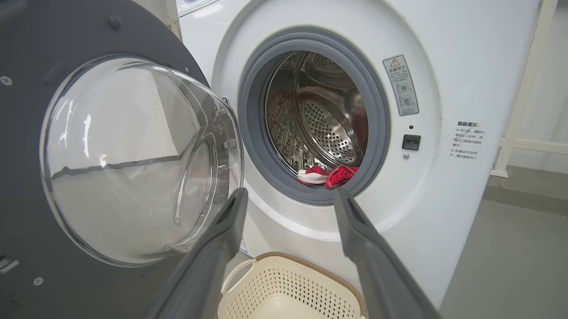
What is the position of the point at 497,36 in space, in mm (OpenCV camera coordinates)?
(224, -147, 212)

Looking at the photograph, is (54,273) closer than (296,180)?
Yes

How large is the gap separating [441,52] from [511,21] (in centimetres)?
6.6

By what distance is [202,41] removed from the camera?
0.474 m

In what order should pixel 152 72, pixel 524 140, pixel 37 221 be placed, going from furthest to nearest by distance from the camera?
pixel 524 140
pixel 152 72
pixel 37 221

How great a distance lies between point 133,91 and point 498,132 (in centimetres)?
43.5

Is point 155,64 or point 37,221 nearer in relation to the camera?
point 37,221

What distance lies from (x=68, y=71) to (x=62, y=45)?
2.6cm

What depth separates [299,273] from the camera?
1.886 ft

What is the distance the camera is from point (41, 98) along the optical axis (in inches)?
7.50

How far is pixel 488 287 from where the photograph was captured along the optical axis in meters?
0.586

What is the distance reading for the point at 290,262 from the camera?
580 mm

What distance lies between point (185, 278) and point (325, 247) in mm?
473

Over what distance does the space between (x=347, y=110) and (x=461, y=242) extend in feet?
1.739

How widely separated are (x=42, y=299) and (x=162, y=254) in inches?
5.15

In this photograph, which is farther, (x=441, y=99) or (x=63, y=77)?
(x=441, y=99)

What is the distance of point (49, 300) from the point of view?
193mm

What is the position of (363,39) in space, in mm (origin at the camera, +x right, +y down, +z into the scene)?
(115, -196, 305)

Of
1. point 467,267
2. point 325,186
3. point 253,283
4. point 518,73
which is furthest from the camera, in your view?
point 467,267

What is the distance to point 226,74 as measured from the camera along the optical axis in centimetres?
49.2

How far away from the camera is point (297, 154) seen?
2.630 ft

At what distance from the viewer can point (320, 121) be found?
814mm

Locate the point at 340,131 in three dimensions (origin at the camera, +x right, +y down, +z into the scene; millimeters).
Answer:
(205, -164, 777)
